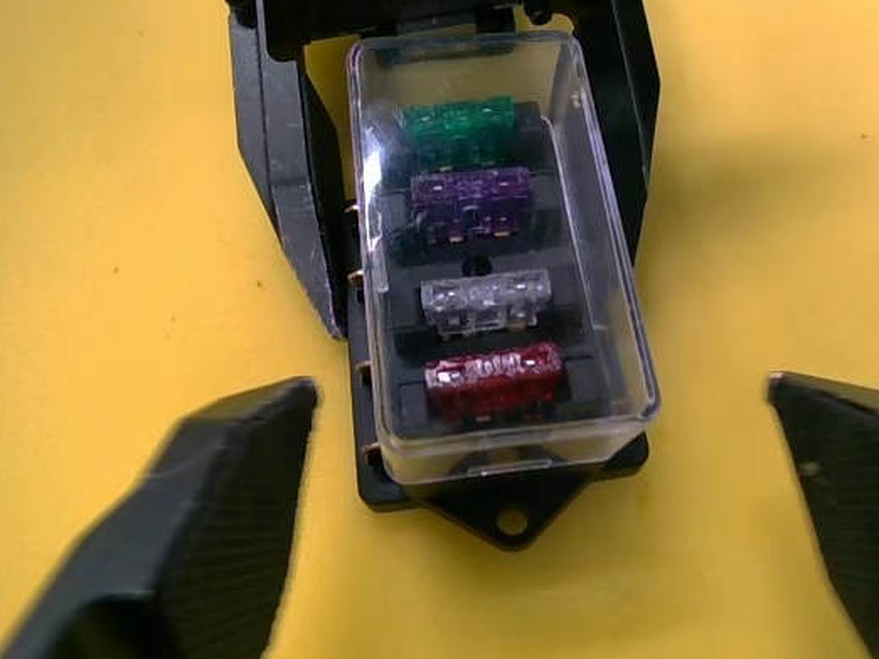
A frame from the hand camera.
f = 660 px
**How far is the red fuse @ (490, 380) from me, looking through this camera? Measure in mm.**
103 millimetres or so.

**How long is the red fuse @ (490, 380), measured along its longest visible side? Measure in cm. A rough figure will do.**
Roughly 2 centimetres.

